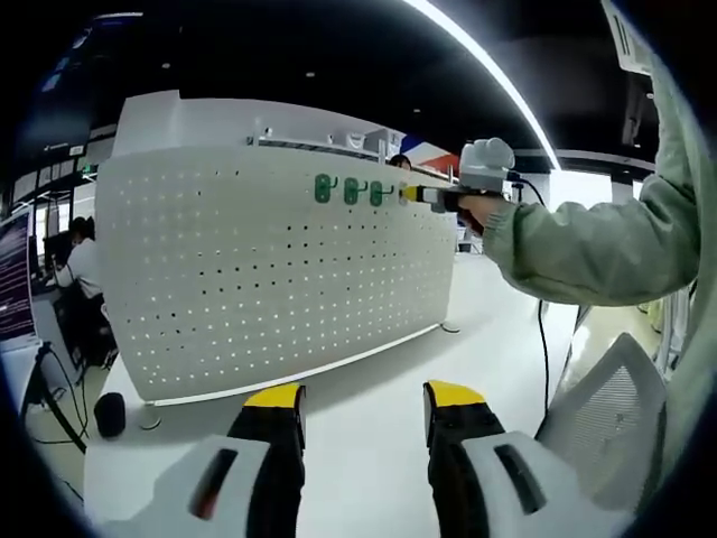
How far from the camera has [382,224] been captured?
41.6cm

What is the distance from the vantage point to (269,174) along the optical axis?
0.283m

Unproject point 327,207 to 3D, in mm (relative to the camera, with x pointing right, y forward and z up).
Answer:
(-52, 346, 99)

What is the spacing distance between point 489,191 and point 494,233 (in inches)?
2.62

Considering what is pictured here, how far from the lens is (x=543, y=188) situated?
418.2 cm

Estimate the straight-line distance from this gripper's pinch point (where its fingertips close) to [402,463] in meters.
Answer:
0.207

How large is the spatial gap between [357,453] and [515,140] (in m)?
5.222

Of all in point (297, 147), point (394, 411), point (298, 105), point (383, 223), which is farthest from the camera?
point (298, 105)

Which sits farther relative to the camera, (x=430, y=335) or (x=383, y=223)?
(x=430, y=335)

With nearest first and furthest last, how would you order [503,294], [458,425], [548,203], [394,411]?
1. [458,425]
2. [394,411]
3. [503,294]
4. [548,203]

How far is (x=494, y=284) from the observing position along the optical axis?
1.032m

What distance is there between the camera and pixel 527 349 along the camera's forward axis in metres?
0.455

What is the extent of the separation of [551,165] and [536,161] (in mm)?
415

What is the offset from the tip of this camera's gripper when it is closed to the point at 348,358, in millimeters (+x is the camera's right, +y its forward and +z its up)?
(-23, 313, -112)

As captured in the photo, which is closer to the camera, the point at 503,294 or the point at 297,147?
the point at 503,294

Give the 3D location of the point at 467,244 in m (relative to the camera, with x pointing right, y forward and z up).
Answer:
(1.902, 3.969, 0.520)

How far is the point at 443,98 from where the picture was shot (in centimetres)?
246.5

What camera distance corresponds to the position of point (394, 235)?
43.9 centimetres

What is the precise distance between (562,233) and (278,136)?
3037 millimetres

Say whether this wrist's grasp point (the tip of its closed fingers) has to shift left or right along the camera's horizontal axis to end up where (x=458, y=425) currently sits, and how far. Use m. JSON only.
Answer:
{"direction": "right", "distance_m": 0.038}

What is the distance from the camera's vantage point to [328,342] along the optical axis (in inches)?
15.80

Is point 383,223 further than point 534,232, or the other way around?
point 383,223

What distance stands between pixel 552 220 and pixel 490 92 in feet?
11.265

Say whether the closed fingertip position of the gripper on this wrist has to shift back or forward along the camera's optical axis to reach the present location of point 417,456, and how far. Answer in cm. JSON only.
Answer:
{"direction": "forward", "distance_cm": 10.1}

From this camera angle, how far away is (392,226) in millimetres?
431

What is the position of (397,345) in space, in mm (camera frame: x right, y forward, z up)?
(77, 503, -159)

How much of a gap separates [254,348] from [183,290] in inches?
5.45
